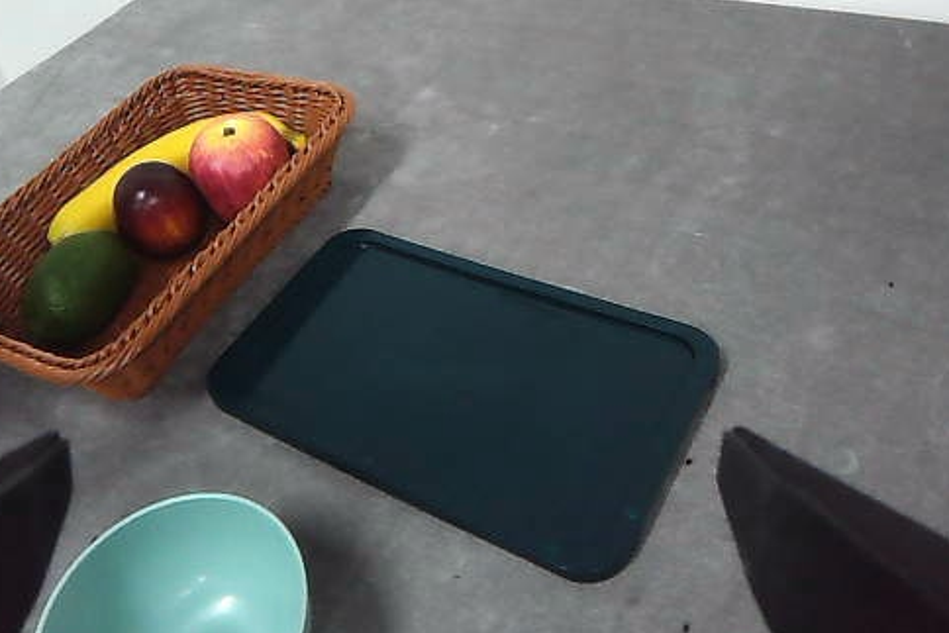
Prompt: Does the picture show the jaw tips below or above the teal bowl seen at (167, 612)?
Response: Above.

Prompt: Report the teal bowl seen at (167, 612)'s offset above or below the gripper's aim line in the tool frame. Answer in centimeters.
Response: Down 24.1 cm.

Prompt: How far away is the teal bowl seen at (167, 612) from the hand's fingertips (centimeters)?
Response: About 34.7 cm.

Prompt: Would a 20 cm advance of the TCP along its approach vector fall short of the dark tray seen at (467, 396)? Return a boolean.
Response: True

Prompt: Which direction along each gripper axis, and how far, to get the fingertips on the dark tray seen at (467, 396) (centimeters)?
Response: Right 4.0 cm; down 18.4 cm; forward 32.3 cm.

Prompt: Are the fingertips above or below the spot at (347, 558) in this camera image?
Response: Above.

